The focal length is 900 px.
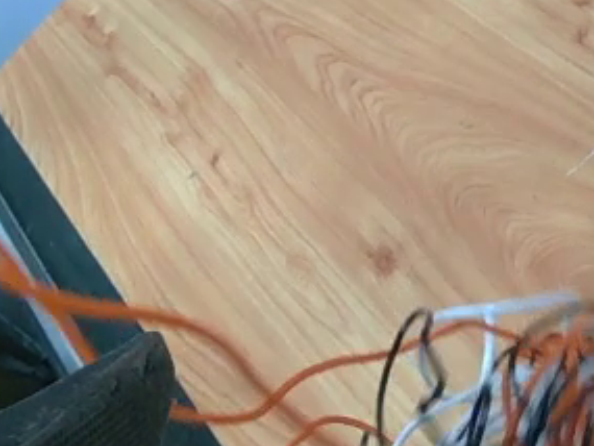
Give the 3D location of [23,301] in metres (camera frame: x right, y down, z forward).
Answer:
(-0.152, 0.045, 0.535)

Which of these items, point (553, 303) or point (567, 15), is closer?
point (553, 303)

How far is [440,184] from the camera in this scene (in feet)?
1.379

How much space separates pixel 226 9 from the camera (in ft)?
1.811

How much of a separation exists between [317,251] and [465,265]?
8.0cm

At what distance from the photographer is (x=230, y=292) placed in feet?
1.516

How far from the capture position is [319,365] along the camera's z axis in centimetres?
41.5

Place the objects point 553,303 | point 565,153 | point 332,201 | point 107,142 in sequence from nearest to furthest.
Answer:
point 553,303 → point 565,153 → point 332,201 → point 107,142

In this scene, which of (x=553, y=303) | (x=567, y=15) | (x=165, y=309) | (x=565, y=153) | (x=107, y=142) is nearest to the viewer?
(x=553, y=303)

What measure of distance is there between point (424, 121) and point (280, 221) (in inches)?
3.51

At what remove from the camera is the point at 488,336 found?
0.374 m

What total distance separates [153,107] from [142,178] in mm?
48

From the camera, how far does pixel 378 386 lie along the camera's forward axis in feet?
1.297

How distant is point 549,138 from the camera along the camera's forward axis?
39.9 centimetres

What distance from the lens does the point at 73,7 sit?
63.6 centimetres

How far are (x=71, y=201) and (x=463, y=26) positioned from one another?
256mm

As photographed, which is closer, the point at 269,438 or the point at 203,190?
the point at 269,438

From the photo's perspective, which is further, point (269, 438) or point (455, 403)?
point (269, 438)

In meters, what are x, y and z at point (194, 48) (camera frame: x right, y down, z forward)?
(-0.058, -0.104, 0.553)

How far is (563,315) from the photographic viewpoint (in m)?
0.361

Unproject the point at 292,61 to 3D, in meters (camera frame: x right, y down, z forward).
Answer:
(0.000, -0.089, 0.505)

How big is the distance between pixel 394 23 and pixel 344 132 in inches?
2.62

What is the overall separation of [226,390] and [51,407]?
1.087 ft
